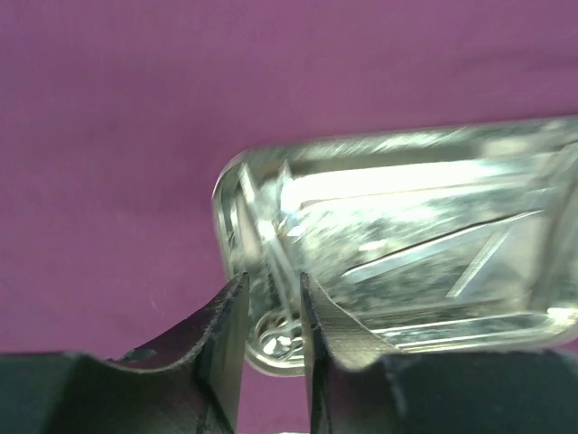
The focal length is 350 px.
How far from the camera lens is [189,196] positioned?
207 millimetres

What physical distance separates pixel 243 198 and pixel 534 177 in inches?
7.01

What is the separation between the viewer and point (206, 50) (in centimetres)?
17.7

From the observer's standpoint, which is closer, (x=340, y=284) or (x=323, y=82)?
(x=323, y=82)

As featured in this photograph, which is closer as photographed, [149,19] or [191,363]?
[191,363]

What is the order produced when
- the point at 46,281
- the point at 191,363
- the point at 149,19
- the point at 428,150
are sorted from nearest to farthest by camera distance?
1. the point at 191,363
2. the point at 149,19
3. the point at 428,150
4. the point at 46,281

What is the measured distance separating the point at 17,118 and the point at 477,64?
0.247 metres

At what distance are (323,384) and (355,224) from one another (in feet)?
0.528

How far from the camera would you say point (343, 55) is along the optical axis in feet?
0.596

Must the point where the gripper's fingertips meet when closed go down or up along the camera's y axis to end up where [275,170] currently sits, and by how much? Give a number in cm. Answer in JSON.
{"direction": "up", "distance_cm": 5.3}

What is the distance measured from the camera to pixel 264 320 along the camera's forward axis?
0.243m

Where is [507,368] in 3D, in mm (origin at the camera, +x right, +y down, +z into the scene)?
(20, 14, 33)

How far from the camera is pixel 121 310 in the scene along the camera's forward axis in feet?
0.772

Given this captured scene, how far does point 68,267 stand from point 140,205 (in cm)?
6.6

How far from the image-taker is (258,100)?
0.617ft

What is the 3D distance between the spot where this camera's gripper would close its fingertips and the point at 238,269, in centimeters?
8.2

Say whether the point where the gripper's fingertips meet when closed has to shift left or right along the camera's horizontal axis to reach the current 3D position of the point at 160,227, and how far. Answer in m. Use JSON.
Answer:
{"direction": "left", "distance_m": 0.074}

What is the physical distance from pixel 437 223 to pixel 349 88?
0.101 meters

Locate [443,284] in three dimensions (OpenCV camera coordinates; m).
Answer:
(0.102, 0.044, 0.241)

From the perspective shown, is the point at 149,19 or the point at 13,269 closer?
the point at 149,19

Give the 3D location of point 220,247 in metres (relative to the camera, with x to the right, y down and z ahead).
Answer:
(-0.046, 0.017, 0.220)

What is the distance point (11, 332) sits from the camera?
23.7 centimetres

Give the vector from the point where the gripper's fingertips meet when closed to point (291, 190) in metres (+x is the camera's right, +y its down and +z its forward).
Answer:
(0.006, -0.042, 0.060)

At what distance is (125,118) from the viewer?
0.617 feet

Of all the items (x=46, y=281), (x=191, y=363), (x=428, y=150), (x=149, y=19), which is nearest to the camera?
(x=191, y=363)

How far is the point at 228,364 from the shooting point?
0.314ft

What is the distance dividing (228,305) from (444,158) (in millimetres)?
160
